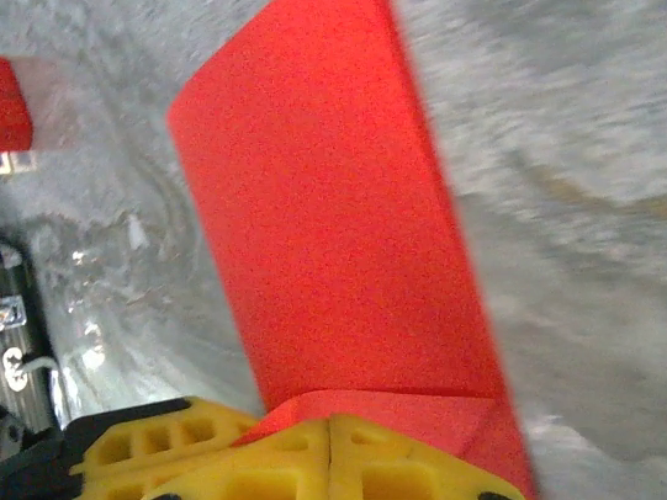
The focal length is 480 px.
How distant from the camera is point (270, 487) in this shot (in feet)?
0.233

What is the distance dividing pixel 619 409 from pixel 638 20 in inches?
2.48

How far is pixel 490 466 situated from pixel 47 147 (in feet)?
1.056

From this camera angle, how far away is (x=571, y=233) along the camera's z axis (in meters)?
0.084

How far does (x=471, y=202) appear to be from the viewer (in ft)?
0.317

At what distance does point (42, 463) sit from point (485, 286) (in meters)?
0.136

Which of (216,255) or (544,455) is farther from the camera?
(216,255)

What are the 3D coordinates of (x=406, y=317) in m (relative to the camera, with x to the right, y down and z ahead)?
(0.017, 0.016, 0.114)

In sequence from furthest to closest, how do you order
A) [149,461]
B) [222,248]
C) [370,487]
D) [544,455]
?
1. [222,248]
2. [149,461]
3. [544,455]
4. [370,487]

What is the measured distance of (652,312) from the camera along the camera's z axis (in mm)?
77

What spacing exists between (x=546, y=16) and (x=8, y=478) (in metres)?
0.175

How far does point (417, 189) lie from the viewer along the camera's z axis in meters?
0.105

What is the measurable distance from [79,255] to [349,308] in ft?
0.806

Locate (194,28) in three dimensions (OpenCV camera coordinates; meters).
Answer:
(-0.045, -0.072, 0.156)

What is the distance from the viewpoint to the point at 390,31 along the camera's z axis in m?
0.102

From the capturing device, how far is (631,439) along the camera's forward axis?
83 mm

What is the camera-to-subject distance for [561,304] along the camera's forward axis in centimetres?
8.8

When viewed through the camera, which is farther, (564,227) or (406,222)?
(406,222)

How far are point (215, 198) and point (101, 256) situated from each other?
0.144 m

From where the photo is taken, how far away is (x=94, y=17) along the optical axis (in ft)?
0.696

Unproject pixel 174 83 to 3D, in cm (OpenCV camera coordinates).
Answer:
(-5.7, -6.0, 17.2)

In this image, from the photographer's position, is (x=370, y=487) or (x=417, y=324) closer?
(x=370, y=487)

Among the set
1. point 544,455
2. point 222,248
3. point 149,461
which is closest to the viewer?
point 544,455
